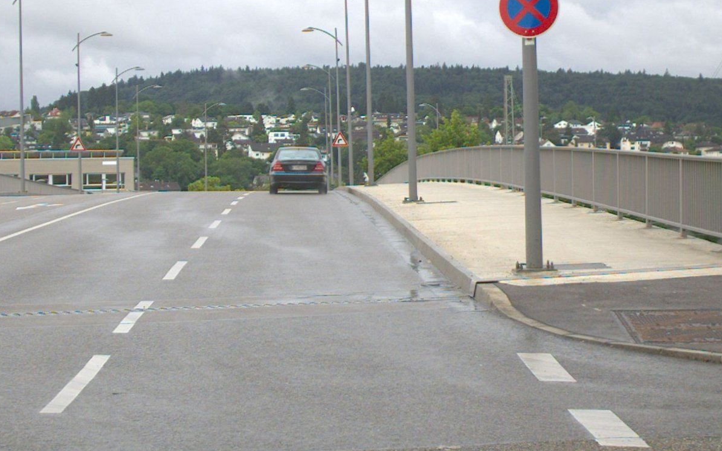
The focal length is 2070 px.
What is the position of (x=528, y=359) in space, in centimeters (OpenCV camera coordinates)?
(125, 99, 1545)

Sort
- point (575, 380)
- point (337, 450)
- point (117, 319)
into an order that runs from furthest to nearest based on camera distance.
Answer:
point (117, 319)
point (575, 380)
point (337, 450)

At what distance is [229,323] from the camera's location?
17250 millimetres

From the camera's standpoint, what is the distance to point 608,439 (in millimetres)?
11352

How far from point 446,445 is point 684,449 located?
4.14 feet

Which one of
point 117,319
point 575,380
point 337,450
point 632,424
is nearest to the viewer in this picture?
point 337,450

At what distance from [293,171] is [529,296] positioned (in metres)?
41.2

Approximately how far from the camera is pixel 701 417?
12588mm

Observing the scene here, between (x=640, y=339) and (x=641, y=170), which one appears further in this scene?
(x=641, y=170)

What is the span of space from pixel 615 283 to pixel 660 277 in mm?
949

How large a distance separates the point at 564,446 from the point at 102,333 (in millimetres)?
6541

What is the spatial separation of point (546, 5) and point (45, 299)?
18.5 feet

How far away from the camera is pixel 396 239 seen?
3082 centimetres

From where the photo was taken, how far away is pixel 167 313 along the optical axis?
18553mm

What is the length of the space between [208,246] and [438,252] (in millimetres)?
3960

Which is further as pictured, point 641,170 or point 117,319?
point 641,170

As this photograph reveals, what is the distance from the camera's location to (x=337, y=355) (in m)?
15.2

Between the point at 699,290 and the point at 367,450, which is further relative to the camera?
the point at 699,290

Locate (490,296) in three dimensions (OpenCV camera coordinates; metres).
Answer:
(1.22, 0.66, 19.58)

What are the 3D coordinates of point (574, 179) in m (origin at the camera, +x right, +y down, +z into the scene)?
(3.78, -0.81, 36.75)

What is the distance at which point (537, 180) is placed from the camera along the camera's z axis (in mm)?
42994

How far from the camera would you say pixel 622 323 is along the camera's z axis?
16.9m

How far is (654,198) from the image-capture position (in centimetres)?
2841
